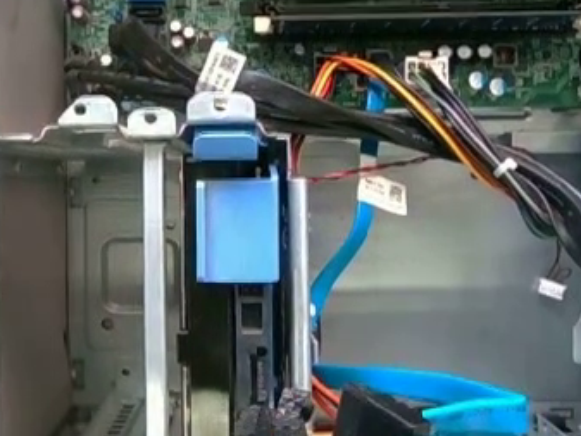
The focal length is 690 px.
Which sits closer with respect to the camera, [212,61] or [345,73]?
[212,61]

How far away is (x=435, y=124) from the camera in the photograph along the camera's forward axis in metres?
0.26

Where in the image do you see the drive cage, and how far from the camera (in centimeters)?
(92, 264), 32.3 centimeters

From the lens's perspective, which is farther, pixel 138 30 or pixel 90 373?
pixel 90 373

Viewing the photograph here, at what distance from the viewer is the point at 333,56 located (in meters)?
0.28

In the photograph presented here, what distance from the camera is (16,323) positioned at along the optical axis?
0.778 ft

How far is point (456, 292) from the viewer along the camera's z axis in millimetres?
341

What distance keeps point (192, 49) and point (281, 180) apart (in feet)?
0.48

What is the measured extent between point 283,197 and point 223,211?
0.061ft

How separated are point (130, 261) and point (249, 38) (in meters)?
0.12

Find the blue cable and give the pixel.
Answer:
[474,416]

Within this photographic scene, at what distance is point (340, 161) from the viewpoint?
1.071 ft

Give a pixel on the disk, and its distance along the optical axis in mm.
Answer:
[233,228], 174 mm

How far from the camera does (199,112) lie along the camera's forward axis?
17.0 cm

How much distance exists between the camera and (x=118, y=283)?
1.064ft

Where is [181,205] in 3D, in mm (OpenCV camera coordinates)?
(-29, -3, 178)

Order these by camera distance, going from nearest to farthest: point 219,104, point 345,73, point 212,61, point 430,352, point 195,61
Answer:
1. point 219,104
2. point 212,61
3. point 345,73
4. point 195,61
5. point 430,352

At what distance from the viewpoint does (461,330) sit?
34.1 cm

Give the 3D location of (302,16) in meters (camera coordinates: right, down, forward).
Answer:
(0.005, -0.083, 0.279)
